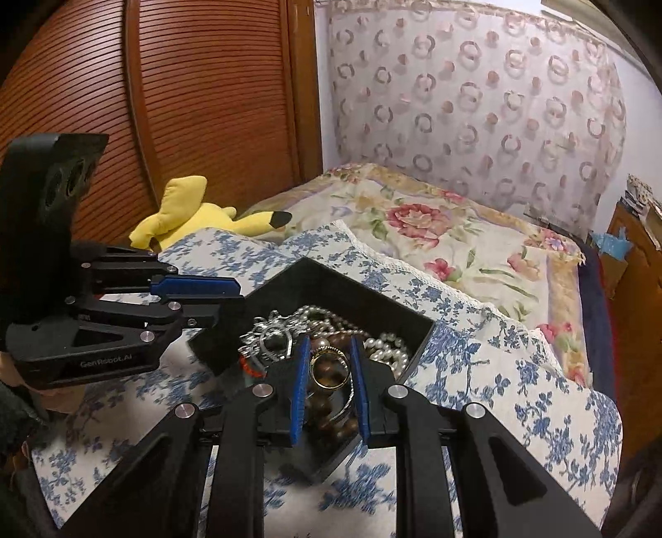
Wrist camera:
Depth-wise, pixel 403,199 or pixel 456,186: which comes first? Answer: pixel 403,199
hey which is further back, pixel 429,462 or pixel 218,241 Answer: pixel 218,241
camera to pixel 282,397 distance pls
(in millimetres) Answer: 80 mm
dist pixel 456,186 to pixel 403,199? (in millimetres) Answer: 916 mm
